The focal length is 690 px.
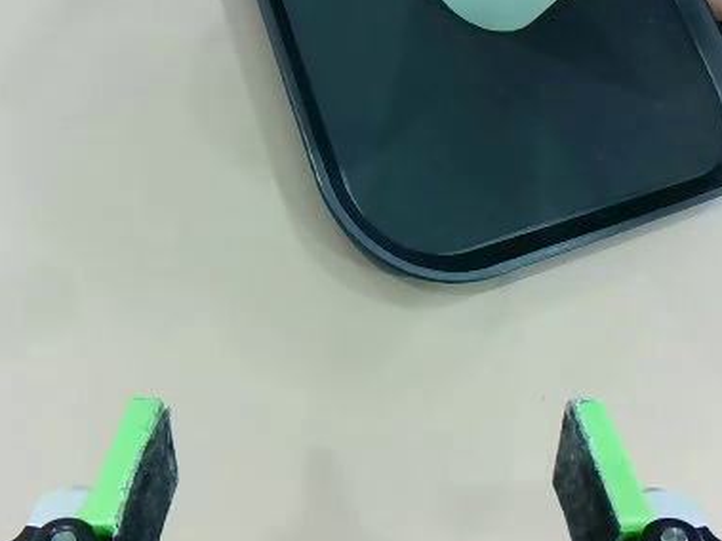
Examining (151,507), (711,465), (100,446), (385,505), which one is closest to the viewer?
(151,507)

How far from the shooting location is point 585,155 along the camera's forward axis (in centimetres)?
32.5

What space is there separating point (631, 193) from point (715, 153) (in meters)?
0.072

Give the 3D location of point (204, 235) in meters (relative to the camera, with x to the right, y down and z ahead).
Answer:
(-0.064, -0.014, 0.276)

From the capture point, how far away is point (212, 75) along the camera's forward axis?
290mm

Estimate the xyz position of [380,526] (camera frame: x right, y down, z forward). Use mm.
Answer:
(8, 106, 271)

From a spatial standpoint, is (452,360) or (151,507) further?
(452,360)

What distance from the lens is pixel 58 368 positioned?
25.1 cm

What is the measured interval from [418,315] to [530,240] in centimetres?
6.3

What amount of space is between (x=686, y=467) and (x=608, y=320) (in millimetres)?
89

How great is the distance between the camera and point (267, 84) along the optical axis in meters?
0.295

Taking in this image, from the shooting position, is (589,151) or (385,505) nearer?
(385,505)

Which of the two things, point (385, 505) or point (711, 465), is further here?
point (711, 465)

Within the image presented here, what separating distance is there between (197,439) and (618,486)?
0.191 m

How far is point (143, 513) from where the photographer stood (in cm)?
11.0

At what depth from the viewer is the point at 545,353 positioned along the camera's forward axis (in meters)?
0.303

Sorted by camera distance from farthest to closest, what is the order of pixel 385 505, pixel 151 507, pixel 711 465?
pixel 711 465
pixel 385 505
pixel 151 507

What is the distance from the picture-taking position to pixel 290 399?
10.72 inches

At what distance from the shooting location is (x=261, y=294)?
27.7 centimetres

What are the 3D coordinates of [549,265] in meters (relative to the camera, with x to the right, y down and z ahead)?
(0.088, -0.002, 0.312)

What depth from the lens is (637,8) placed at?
1.170ft

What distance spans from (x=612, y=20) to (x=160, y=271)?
0.274 metres

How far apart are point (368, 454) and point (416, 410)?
2.7cm
